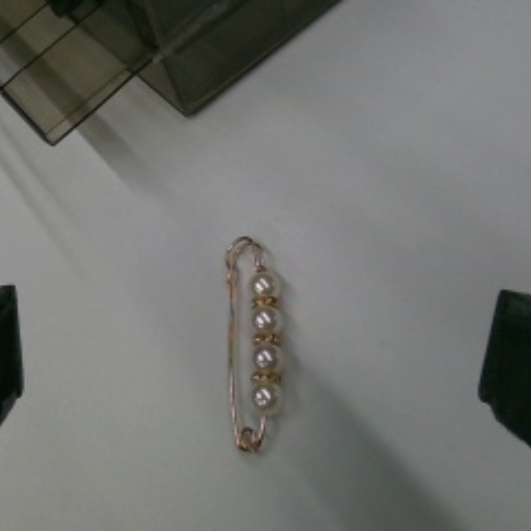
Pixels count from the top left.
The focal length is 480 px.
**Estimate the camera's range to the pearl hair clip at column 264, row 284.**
Depth: 17.3cm.

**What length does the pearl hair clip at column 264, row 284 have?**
That's around 7.5cm.

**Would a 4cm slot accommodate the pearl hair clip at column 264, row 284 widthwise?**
yes

